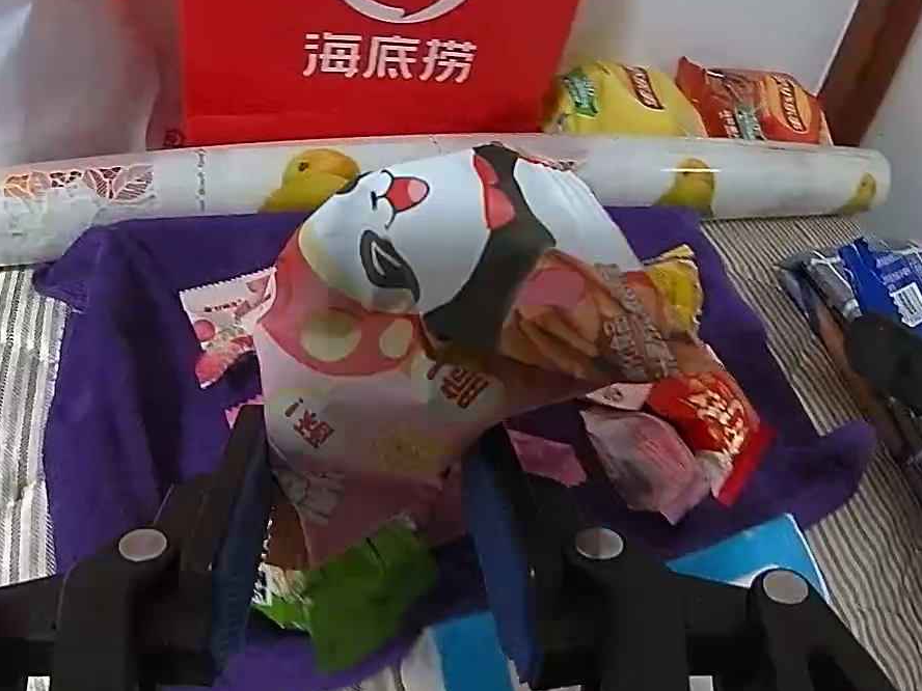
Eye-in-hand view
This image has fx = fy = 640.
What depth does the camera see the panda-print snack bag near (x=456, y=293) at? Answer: 3.5 inches or so.
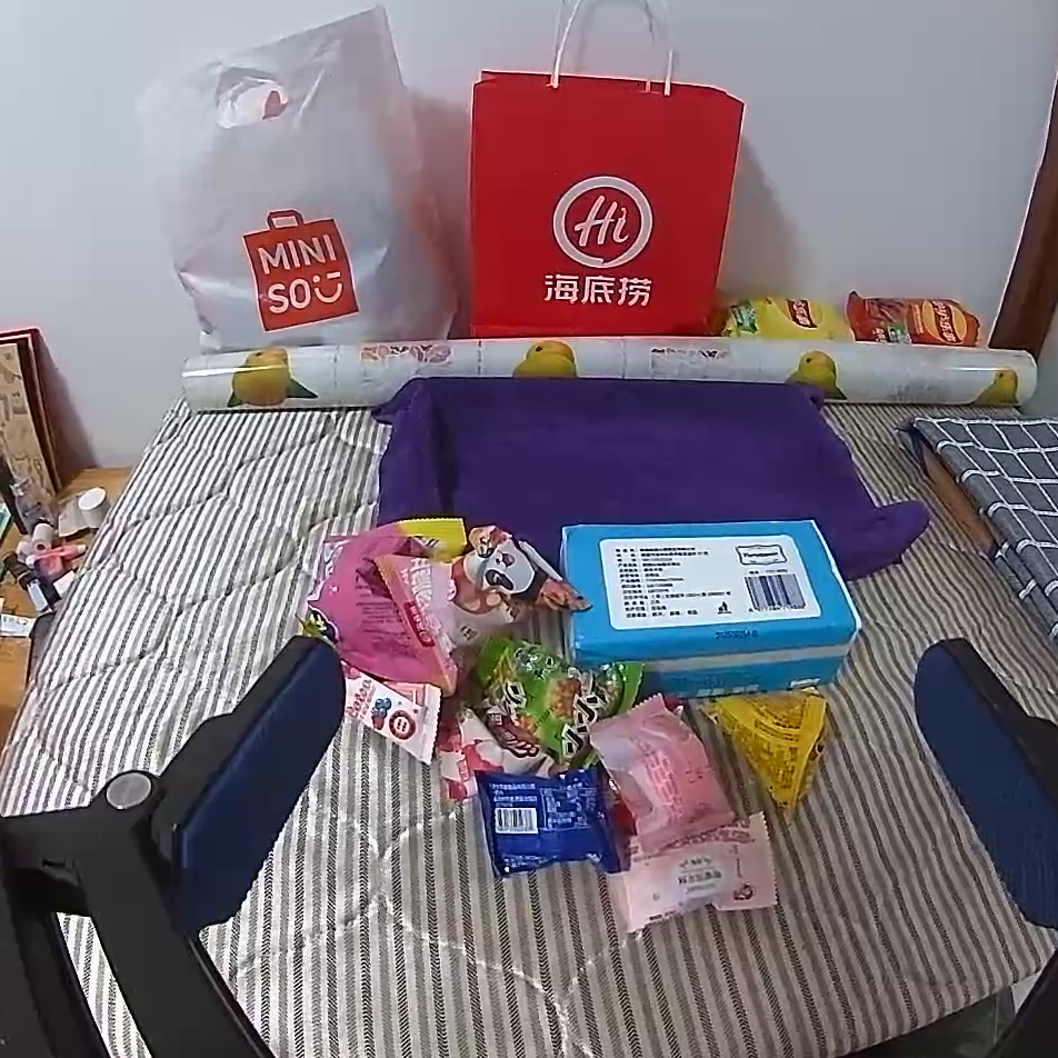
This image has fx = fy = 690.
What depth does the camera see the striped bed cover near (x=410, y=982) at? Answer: 8.5 inches or so.
